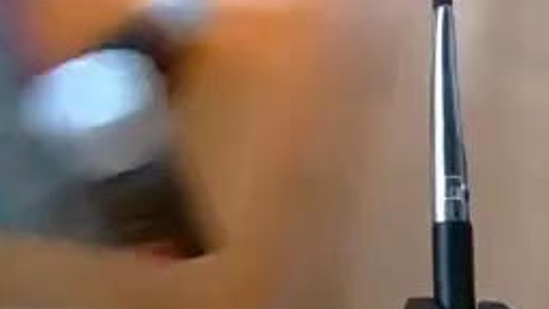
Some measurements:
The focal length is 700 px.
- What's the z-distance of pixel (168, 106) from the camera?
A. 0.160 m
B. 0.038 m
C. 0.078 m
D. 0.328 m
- D
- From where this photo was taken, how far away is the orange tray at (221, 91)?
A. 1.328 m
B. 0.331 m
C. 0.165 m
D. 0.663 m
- B
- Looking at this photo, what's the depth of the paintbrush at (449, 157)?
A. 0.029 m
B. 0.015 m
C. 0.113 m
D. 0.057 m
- C
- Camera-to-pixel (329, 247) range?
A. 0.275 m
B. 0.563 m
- A
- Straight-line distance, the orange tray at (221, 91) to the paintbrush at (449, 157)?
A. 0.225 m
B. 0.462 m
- A
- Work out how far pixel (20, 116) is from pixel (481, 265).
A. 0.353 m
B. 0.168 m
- B
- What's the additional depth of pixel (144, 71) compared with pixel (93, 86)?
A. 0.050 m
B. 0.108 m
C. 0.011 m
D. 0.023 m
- B
